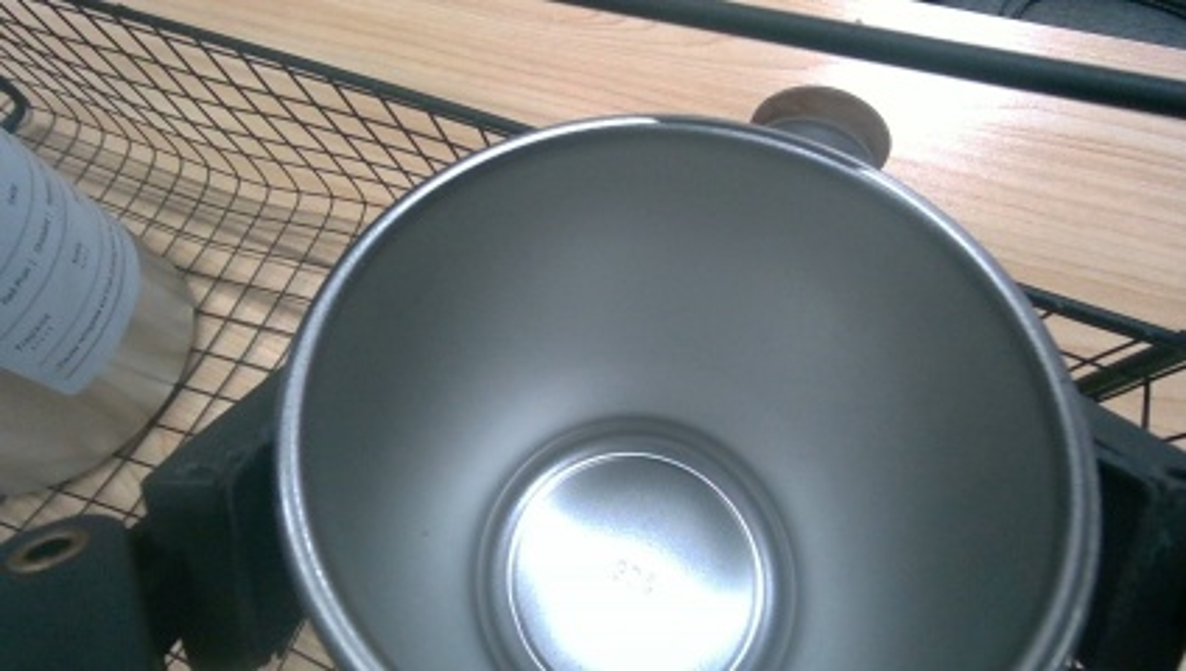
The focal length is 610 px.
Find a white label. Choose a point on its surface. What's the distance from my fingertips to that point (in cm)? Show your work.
Where the fingertips would meet: pixel (640, 370), depth ≈ 11.2 cm
White label: pixel (68, 250), depth ≈ 15.1 cm
Forward = object depth - fingertip depth = 15.1 - 11.2 = 3.9 cm
Right of the fingertips ≈ -14.0 cm
Down from the fingertips ≈ -2.8 cm
Total distance = sqrt(forward^2 + right^2 + down^2) = sqrt(3.9^2 + (-14.0)^2 + (-2.8)^2) = 14.8 cm
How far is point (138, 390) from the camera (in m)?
0.17
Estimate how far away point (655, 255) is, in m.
0.09
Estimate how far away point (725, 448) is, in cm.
10.8
